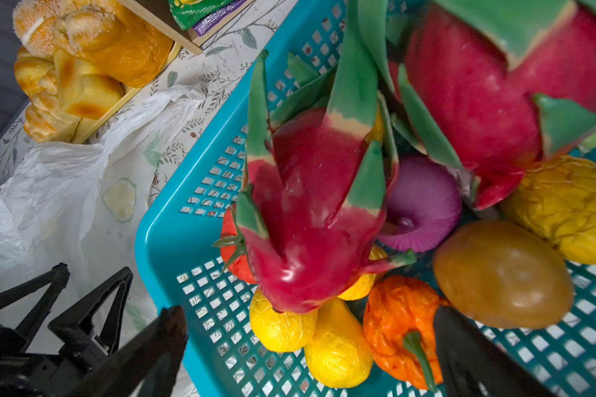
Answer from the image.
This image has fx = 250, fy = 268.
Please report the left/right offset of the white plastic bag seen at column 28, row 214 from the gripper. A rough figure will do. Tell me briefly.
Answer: Around 35 cm to the left.
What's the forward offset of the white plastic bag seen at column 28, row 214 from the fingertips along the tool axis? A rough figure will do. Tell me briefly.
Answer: Something like 20 cm.
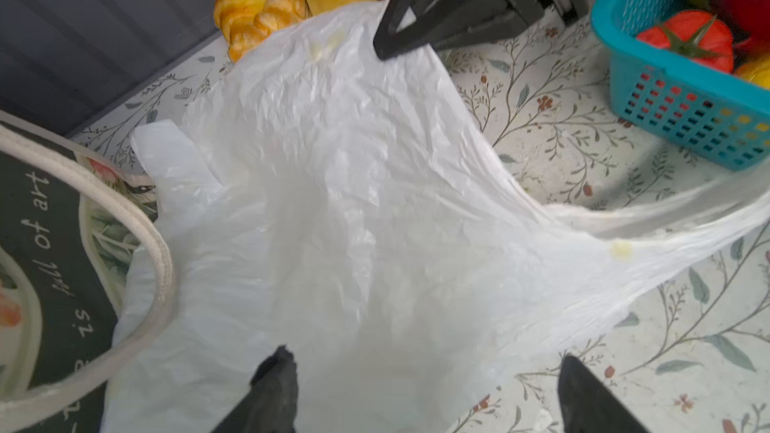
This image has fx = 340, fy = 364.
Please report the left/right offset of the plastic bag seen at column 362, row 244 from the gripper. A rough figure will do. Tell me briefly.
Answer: Around 4 cm to the left.
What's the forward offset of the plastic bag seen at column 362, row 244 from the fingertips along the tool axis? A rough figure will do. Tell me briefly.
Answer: Something like 11 cm.
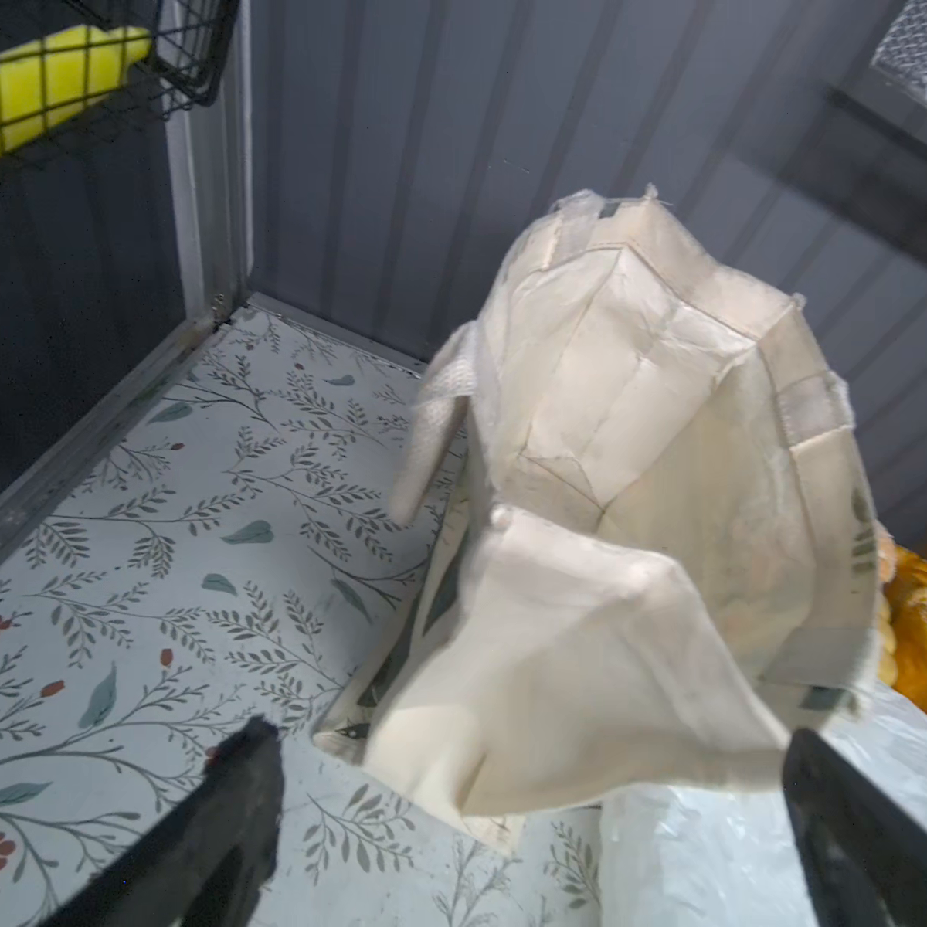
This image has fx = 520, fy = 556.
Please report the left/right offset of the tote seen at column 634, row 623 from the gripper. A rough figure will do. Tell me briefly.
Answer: Around 3 cm to the right.
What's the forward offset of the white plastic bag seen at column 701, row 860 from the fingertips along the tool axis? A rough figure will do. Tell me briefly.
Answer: Something like 10 cm.
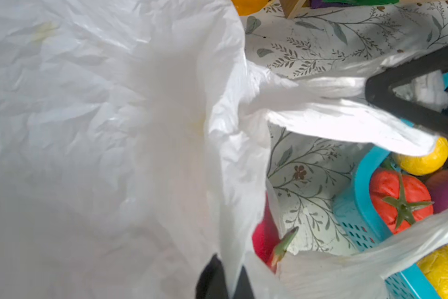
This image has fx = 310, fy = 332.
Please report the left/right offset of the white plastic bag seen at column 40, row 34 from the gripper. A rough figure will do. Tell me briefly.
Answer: Around 11 cm to the left.
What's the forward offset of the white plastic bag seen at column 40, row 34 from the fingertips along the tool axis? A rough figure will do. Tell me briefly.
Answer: Something like 12 cm.
